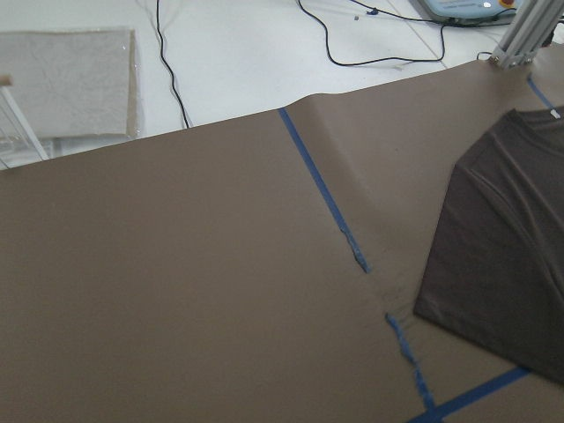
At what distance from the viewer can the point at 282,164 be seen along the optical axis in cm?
44.3

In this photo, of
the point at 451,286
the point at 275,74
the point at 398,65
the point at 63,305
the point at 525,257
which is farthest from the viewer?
the point at 398,65

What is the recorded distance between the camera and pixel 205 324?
346 millimetres

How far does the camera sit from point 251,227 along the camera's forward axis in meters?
0.399

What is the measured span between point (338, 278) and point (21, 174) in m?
0.314

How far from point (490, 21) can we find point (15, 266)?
2.944 ft

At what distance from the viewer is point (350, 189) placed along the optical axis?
17.44 inches

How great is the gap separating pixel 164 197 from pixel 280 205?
0.376ft

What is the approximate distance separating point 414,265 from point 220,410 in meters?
0.226

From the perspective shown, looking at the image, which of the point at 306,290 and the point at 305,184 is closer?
the point at 306,290

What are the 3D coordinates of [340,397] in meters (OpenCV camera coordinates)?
(0.048, 0.150, 0.336)

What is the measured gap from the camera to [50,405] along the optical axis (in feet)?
0.974

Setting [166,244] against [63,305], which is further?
[166,244]

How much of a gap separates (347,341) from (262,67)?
0.471 m

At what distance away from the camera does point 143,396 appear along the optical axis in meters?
0.311

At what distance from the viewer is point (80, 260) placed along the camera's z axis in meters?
0.354

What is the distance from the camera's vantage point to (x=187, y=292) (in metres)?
0.357

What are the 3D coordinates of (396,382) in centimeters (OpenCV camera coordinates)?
(9.7, 14.4, 35.0)

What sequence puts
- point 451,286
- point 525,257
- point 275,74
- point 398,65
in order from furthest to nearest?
1. point 398,65
2. point 275,74
3. point 525,257
4. point 451,286

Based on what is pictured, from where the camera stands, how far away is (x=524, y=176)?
1.638ft

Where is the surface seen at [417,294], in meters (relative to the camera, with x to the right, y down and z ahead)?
(0.130, 0.078, 0.395)

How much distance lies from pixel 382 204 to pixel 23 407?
362 millimetres

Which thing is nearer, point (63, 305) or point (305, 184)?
point (63, 305)
